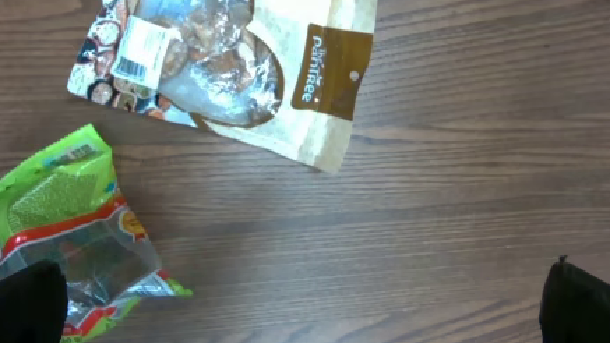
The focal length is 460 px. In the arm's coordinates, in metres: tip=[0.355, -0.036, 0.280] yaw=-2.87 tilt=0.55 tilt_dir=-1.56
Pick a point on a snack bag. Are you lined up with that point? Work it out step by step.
Snack bag: pixel (232, 63)
Going straight down, the gripper lands at: (242, 192)
Gap right in the image ≈ -0.011 m
Gap up in the image ≈ 0.103 m
Image right, in the arm's axes = (cos(yaw), sin(yaw)) = (cos(-2.87), sin(-2.87)) = (-0.963, -0.268)
Image up, in the arm's axes = (-sin(yaw), cos(yaw)) = (0.268, -0.963)
Move = gap right × image right + gap up × image up = -0.011 × (-0.963, -0.268) + 0.103 × (0.268, -0.963) = (0.038, -0.096) m
Target = tip + move = (0.355, -0.036) + (0.038, -0.096) = (0.393, -0.132) m
Length of the move = √(0.038² + (-0.096)²) = 0.103 m
Lined up (within 0.02 m)? 0.103 ≥ 0.02, so no
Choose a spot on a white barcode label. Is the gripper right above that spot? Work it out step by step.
White barcode label: pixel (138, 56)
Going straight down, the gripper lands at: (242, 192)
Gap right in the image ≈ -0.081 m
Gap up in the image ≈ 0.105 m
Image right, in the arm's axes = (cos(yaw), sin(yaw)) = (cos(-2.87), sin(-2.87)) = (-0.963, -0.268)
Image up, in the arm's axes = (-sin(yaw), cos(yaw)) = (0.268, -0.963)
Move = gap right × image right + gap up × image up = -0.081 × (-0.963, -0.268) + 0.105 × (0.268, -0.963) = (0.106, -0.079) m
Target = tip + move = (0.355, -0.036) + (0.106, -0.079) = (0.461, -0.115) m
Length of the move = √(0.106² + (-0.079)²) = 0.132 m
Lined up (within 0.02 m)? 0.132 ≥ 0.02, so no
